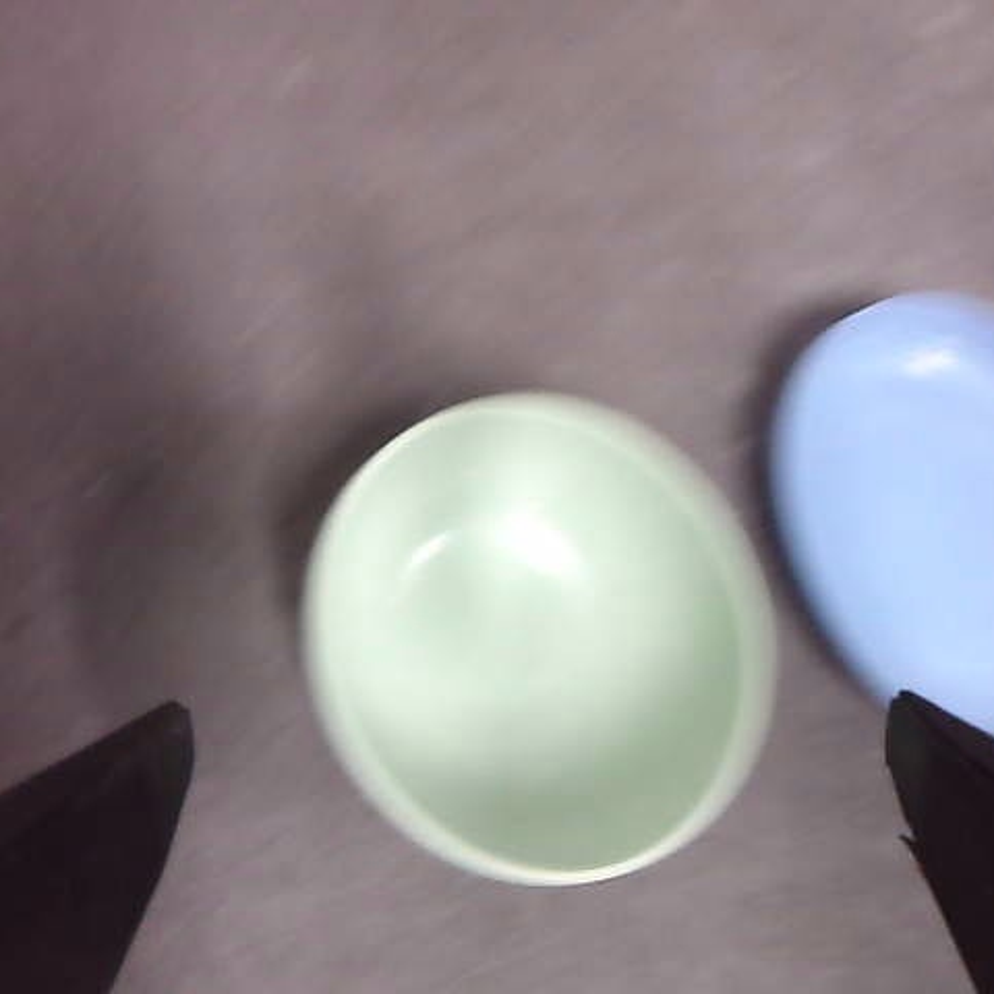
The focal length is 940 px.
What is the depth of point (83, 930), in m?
0.099
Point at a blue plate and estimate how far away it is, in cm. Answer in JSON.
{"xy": [976, 537], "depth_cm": 40.2}
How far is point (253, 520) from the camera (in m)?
0.299
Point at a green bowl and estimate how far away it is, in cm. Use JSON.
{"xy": [539, 616], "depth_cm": 32.2}
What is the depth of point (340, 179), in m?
0.352
